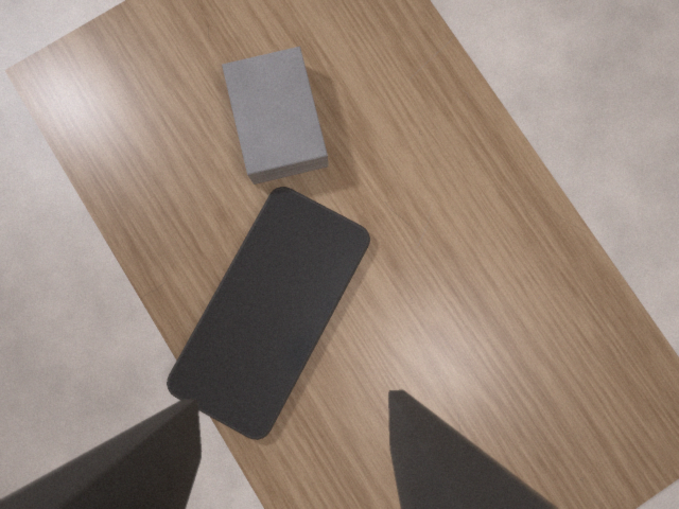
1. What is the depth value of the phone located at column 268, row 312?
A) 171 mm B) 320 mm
B
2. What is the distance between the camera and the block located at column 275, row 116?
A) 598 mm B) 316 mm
B
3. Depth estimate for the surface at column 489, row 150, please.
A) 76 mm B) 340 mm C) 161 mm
B
